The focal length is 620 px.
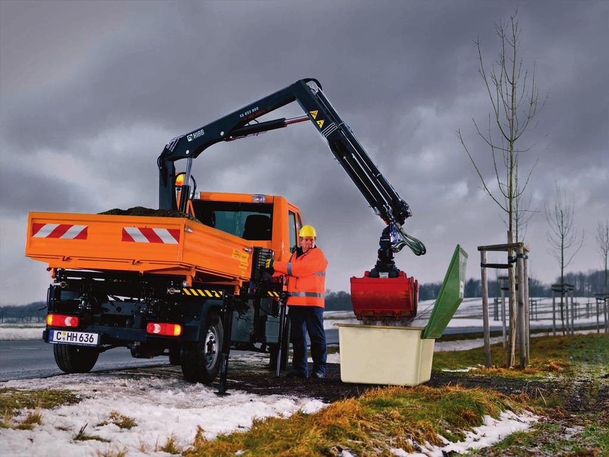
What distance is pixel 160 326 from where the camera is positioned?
24.2 feet

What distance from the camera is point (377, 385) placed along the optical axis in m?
8.50

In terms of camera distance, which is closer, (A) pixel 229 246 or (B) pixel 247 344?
(A) pixel 229 246

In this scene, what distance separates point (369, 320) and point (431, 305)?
177cm

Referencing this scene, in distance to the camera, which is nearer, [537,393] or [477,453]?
[477,453]

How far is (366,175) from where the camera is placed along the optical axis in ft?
39.8

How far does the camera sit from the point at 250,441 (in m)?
4.62

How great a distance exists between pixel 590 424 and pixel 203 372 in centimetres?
440

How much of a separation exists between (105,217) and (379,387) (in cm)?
398

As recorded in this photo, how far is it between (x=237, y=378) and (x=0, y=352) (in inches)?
348

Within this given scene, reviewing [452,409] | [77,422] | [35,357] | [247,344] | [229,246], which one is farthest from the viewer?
[35,357]

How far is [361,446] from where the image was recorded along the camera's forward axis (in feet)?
15.1

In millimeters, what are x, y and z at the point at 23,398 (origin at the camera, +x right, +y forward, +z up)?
(-2570, 5715, -1553)

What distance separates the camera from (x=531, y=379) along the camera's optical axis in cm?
1005

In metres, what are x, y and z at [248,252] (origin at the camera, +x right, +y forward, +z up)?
(-0.79, 8.82, -0.34)

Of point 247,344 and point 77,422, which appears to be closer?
point 77,422

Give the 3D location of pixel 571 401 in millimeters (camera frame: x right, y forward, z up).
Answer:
(3291, 7691, -2127)

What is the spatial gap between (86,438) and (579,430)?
4.35 meters

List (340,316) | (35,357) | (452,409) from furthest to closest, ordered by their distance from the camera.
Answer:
(340,316) → (35,357) → (452,409)

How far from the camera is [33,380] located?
299 inches

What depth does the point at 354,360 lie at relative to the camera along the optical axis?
8.45 meters

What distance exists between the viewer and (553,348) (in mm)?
18375

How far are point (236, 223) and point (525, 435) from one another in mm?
6260
